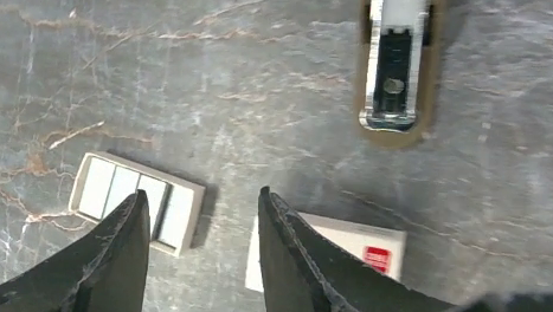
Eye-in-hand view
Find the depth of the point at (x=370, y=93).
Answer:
18.6 cm
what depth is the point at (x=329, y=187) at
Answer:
20.7 cm
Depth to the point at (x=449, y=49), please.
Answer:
19.6 cm
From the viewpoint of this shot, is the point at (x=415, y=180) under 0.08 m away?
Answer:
no
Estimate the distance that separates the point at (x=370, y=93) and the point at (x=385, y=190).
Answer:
4.0 cm
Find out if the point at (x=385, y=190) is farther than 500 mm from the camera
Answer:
no
